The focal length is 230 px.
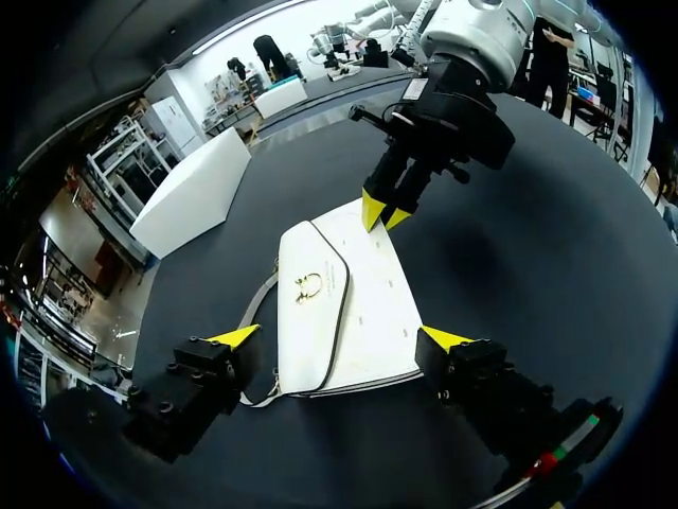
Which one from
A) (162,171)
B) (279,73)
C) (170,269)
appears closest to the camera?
(170,269)

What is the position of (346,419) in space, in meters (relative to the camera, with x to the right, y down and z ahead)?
(0.008, 0.164, 0.177)

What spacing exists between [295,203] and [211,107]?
5.47 meters

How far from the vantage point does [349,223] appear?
0.846 ft

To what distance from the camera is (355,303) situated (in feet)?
0.63

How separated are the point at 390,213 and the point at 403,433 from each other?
22.2cm

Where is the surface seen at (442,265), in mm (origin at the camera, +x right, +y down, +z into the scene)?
(123, 15, 247)

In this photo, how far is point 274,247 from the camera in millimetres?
368

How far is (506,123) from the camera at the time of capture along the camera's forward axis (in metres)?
0.39

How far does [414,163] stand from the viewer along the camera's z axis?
201 millimetres

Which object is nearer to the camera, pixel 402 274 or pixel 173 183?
pixel 402 274

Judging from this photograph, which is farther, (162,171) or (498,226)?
(162,171)

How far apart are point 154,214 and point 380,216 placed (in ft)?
1.85

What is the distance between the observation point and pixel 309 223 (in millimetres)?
280

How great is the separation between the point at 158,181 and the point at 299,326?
162.76 inches

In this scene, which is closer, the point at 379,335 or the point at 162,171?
the point at 379,335

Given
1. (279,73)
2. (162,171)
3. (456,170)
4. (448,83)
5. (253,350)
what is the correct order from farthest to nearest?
(279,73) → (162,171) → (456,170) → (448,83) → (253,350)

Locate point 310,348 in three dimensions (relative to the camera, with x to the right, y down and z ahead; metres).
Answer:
(-0.024, 0.082, 0.180)

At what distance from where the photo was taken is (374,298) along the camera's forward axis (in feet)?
0.62

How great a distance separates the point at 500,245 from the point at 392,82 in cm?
121.0

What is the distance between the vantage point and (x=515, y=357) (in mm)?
152

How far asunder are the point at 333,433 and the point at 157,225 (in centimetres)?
61.4

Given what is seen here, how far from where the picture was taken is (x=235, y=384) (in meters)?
0.07
